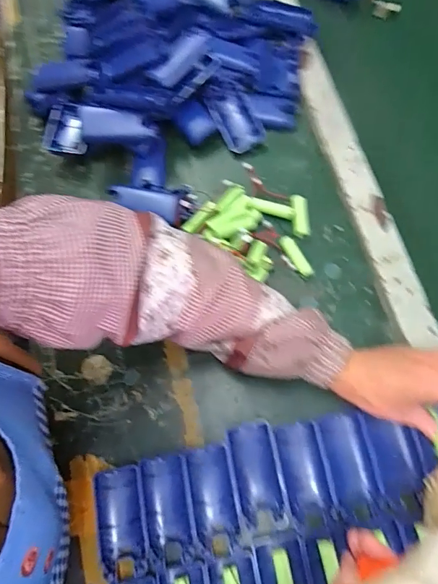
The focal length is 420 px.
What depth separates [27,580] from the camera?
10.39 inches

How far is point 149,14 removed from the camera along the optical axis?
57.1cm

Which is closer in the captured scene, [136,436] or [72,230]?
[72,230]

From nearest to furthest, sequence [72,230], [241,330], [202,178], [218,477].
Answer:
[72,230], [241,330], [218,477], [202,178]

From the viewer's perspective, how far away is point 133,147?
1.716ft

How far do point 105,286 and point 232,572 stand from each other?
11.15 inches

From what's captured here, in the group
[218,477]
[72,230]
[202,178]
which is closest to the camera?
[72,230]

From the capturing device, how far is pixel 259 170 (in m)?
0.532

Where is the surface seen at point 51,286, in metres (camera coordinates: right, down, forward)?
(-0.114, -0.004, 0.285)

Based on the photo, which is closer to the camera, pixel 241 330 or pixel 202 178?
pixel 241 330

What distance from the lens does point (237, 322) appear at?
14.40 inches

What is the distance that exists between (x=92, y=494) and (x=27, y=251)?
26.9cm

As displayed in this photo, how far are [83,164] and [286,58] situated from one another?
31.9cm

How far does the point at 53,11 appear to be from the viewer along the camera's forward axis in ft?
2.099

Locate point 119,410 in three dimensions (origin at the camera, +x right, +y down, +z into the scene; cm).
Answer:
(-10.6, 12.6, 44.6)

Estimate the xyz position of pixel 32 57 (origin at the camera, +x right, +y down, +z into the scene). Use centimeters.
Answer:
(-28.1, -35.2, 62.7)

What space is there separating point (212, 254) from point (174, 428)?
0.188 metres

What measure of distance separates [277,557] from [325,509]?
61 mm

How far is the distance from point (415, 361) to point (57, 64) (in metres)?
0.596

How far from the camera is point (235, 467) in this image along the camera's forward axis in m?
0.411

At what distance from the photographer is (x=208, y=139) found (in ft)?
1.783

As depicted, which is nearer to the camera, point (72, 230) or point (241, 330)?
point (72, 230)

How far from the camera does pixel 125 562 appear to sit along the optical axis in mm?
392
